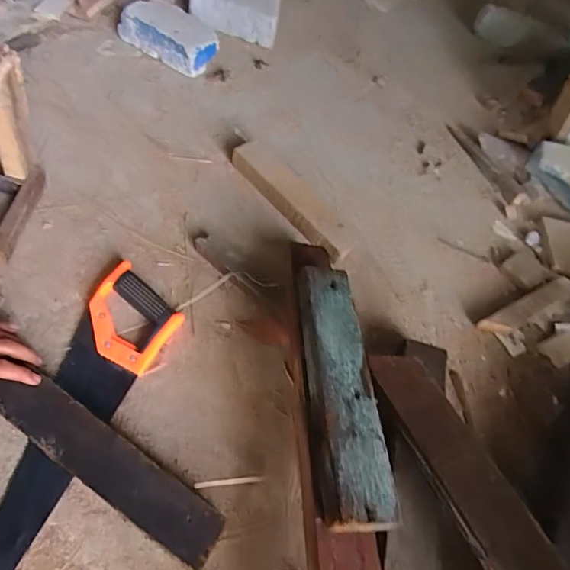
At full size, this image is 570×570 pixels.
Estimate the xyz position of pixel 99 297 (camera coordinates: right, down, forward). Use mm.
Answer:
(-254, 17, 580)

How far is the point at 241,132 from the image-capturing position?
832 mm

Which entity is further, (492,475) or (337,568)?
(492,475)

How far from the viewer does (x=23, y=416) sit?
0.46 metres

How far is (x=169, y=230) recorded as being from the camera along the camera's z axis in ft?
2.25

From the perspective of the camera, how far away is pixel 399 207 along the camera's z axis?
2.770 ft

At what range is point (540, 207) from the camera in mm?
891

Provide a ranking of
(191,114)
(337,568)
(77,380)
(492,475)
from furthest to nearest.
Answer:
(191,114) → (77,380) → (492,475) → (337,568)

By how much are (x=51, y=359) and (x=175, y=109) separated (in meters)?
0.54

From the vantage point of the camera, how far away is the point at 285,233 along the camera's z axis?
2.331 feet

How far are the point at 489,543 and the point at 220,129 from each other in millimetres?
733

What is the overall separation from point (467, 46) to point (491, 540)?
3.904ft

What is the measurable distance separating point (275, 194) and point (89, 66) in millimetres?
503

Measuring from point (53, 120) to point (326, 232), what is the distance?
0.53m

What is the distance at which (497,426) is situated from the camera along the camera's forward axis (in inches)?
25.59

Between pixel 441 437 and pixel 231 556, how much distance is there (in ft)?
0.85

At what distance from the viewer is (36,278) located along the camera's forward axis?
59.3 cm

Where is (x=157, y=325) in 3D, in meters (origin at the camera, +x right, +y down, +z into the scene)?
(-0.169, 0.053, 0.571)

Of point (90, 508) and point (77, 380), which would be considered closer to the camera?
point (90, 508)

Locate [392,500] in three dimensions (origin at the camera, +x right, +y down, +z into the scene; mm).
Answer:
(97, 199, 436)

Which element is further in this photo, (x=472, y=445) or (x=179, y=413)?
(x=179, y=413)

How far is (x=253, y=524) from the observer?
1.645ft

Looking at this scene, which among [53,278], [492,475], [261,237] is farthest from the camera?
[261,237]
